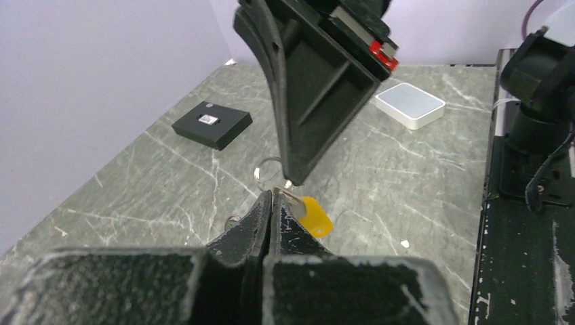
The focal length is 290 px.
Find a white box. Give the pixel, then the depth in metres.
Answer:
(410,104), 0.504 metres

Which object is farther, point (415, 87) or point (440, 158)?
point (415, 87)

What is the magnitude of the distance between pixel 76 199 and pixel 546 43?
30.49 inches

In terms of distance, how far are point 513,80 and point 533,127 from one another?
7.0cm

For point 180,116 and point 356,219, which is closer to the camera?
point 356,219

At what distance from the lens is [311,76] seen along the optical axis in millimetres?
183

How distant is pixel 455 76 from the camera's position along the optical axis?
563 mm

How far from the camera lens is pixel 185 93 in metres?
0.81

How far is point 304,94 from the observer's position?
0.18 m

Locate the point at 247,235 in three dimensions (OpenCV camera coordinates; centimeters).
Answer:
(-1.2, 2.2, 9.0)

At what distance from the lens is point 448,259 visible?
1.068ft

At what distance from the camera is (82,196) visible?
58.8cm

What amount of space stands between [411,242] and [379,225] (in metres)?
0.04

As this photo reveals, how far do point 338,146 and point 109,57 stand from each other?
1.708 feet

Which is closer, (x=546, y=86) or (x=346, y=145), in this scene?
(x=546, y=86)

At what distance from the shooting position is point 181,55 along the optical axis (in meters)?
0.77

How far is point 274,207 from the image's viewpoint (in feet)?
0.39

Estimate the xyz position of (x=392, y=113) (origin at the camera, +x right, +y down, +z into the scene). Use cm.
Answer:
(18.7, -9.0, 51.8)
